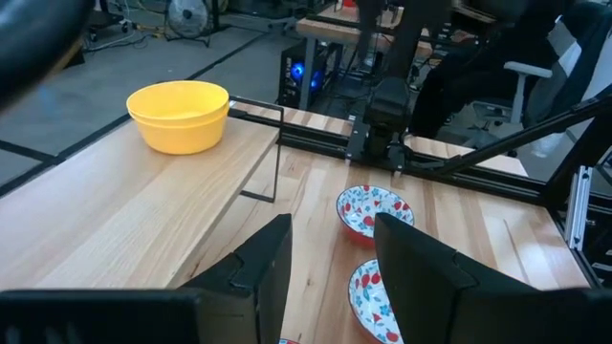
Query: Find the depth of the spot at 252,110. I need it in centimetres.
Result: 81.8
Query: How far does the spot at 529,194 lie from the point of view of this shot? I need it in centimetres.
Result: 63.0
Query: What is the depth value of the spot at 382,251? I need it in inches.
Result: 3.8
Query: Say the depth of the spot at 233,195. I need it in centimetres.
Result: 33.9
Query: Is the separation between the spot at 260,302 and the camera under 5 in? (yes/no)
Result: yes
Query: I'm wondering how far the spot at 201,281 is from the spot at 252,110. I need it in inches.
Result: 31.2
